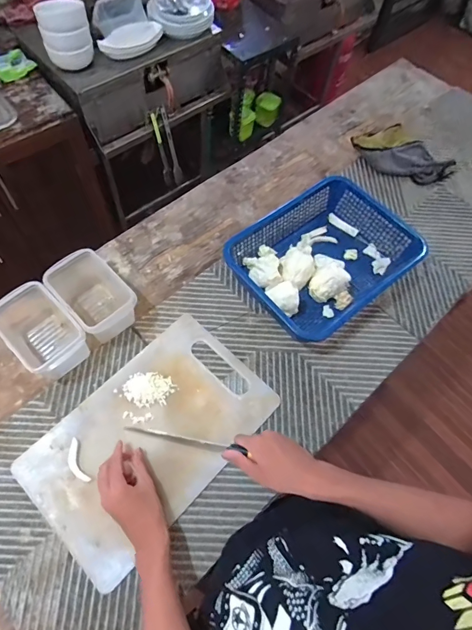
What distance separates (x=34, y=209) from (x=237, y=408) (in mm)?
1100

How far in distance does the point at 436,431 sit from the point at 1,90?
6.759 feet

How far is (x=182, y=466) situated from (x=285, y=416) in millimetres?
197

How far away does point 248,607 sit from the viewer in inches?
15.76

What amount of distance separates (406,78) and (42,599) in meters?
1.405

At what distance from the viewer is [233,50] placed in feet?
4.415

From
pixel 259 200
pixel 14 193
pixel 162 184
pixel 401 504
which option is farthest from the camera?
pixel 162 184

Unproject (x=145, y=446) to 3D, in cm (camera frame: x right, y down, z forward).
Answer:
(-15.6, 22.6, 62.3)

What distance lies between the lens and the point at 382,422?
5.407 feet

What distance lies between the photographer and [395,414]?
5.468 feet

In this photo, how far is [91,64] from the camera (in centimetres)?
117.7

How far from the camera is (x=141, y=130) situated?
1.330 metres

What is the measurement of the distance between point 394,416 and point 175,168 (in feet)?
4.556

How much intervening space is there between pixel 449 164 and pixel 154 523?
96.2 cm

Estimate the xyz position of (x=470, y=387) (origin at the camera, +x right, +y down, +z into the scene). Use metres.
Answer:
(1.093, 0.340, 1.799)

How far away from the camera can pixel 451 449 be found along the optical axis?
1624 millimetres

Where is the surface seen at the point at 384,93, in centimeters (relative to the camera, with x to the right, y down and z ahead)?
(41.8, -62.8, 109.3)

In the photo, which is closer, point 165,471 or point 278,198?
point 165,471

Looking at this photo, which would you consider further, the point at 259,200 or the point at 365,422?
the point at 365,422

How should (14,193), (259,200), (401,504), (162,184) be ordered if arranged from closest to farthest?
(401,504) → (259,200) → (14,193) → (162,184)

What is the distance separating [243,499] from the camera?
600 mm

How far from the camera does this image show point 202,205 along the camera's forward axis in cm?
85.2
